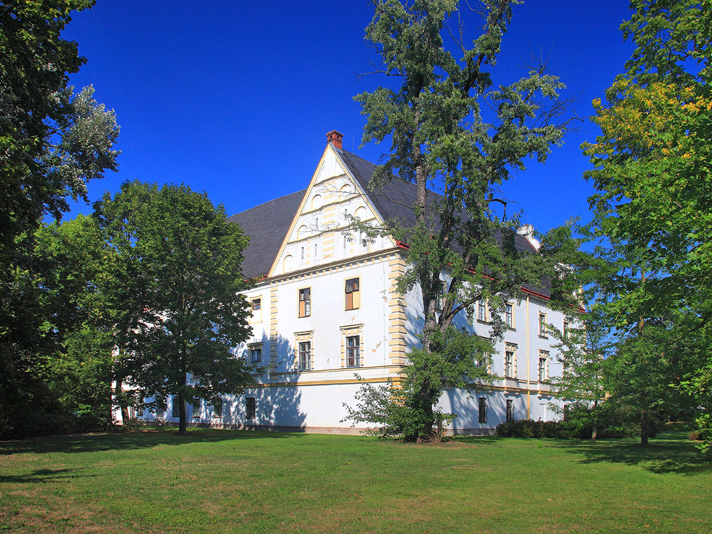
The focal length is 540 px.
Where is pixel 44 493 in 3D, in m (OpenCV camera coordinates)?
(-5.17, 3.76, 8.83)

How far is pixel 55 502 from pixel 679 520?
372 inches

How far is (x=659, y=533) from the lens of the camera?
23.6 ft

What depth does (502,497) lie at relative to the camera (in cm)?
973

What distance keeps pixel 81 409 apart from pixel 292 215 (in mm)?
21049

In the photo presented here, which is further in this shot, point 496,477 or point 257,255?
point 257,255

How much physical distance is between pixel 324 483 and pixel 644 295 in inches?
326

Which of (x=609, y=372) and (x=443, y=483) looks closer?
(x=443, y=483)

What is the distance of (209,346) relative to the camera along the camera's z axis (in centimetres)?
2414

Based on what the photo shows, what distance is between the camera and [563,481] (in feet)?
39.3

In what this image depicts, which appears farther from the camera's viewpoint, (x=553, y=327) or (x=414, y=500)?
(x=553, y=327)

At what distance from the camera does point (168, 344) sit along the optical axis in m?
23.5

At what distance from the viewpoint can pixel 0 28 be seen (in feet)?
39.6

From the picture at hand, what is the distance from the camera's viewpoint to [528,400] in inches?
1490

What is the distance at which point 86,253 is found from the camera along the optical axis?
27160 millimetres

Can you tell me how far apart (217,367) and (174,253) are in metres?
5.53

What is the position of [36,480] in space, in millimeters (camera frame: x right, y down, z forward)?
(-6191, 4123, 10306)

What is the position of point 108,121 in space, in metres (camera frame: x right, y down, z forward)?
(-11.38, -6.67, 24.48)

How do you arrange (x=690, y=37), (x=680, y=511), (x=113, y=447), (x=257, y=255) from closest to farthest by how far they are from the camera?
(x=680, y=511)
(x=690, y=37)
(x=113, y=447)
(x=257, y=255)

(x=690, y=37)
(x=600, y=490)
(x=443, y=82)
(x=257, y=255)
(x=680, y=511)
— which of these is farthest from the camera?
(x=257, y=255)

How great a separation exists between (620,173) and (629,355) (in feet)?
26.6

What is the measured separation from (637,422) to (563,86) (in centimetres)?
1771

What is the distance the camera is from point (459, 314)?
32346mm
